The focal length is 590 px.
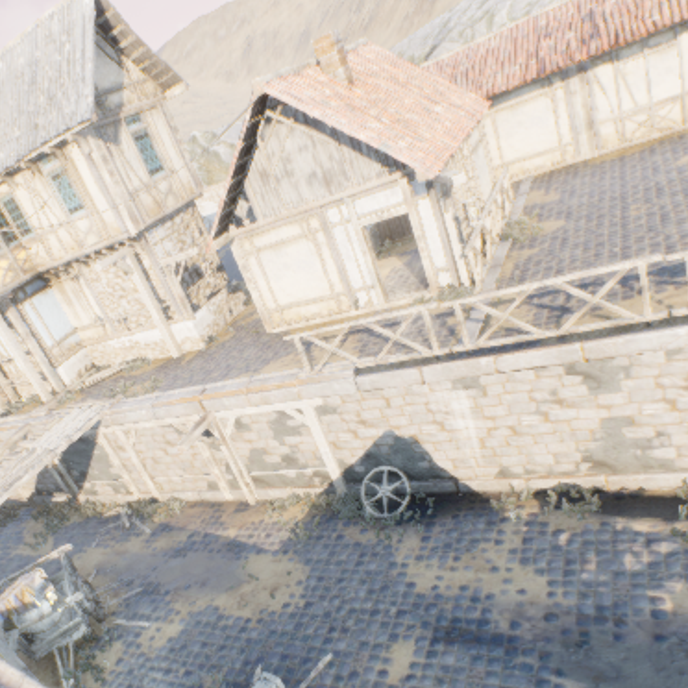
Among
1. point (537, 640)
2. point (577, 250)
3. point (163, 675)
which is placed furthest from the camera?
point (577, 250)

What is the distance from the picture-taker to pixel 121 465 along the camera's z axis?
17.1 meters

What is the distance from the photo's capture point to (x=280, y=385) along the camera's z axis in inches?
541

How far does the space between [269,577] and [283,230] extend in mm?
8795

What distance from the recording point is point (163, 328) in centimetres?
1835

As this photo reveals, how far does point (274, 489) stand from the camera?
15.4m

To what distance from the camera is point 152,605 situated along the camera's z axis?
13.0 m

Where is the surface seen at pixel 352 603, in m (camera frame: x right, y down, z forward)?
(0.15, 5.18, 11.38)

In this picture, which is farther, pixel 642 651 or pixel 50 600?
pixel 50 600

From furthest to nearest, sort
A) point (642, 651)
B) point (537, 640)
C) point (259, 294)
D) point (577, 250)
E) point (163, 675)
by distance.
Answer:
point (259, 294) > point (577, 250) > point (163, 675) > point (537, 640) > point (642, 651)

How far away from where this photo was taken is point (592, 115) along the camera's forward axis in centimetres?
2125

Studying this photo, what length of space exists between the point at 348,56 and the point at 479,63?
6.86 meters

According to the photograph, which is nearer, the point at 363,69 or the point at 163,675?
the point at 163,675

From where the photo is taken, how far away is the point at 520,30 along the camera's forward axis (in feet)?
75.2

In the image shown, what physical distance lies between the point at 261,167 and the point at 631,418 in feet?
32.5

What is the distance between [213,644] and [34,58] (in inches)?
651

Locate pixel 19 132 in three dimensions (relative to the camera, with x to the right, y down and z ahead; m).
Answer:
(-9.38, -6.06, 16.71)

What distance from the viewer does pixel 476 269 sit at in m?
14.5

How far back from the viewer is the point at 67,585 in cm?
1206

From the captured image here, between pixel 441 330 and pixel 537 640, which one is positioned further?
pixel 441 330

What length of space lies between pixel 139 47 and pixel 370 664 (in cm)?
1751

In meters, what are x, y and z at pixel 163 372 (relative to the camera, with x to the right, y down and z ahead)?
(-5.67, 0.90, 17.87)

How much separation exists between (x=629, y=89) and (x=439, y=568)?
1636 cm
